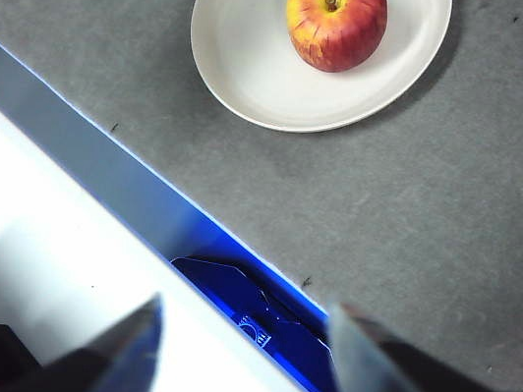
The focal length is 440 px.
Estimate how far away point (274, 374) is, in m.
0.313
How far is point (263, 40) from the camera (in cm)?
37.5
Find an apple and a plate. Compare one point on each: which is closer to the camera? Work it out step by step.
Apple: pixel (336, 24), depth ≈ 29.7 cm
Plate: pixel (250, 65), depth ≈ 37.3 cm
Comparison: 29.7 < 37.3
Closer to the camera: apple
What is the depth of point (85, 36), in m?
0.426
